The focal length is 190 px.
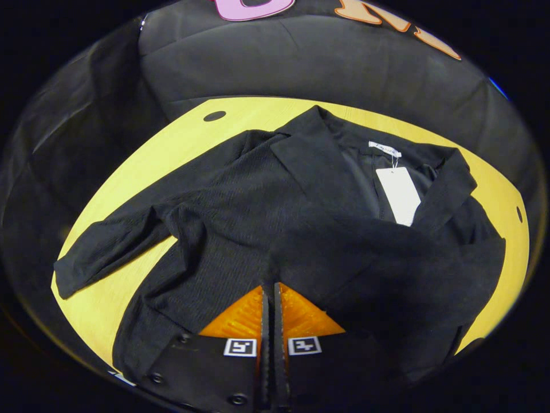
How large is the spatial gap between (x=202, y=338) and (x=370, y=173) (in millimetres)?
236

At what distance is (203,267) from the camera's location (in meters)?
0.149

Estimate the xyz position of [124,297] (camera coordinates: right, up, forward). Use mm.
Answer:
(-168, -109, 135)

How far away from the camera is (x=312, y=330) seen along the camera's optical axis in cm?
7.1

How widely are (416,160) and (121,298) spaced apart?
0.431 m

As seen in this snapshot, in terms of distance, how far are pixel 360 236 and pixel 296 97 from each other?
1.751 ft

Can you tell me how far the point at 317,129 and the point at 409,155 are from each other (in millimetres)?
144

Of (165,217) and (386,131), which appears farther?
(386,131)

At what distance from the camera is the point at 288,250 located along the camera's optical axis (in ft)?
0.485

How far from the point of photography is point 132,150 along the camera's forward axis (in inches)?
26.10

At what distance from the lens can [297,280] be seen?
0.133 metres

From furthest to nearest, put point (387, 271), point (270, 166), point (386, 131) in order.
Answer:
point (386, 131) > point (270, 166) > point (387, 271)

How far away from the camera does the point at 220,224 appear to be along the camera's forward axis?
16.9cm

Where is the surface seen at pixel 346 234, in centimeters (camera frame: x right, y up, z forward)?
(5.9, -2.5, 14.7)

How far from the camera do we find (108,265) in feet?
0.491

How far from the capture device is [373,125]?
31.9cm

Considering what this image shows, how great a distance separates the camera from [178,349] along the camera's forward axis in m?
0.046

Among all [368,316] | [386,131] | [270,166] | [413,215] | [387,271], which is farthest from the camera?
[386,131]

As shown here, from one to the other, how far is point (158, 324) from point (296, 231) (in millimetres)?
160

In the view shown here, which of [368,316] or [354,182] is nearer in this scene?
[368,316]

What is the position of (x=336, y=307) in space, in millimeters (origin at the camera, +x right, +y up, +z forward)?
(46, -81, 115)

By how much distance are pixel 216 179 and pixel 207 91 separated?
60.1 centimetres
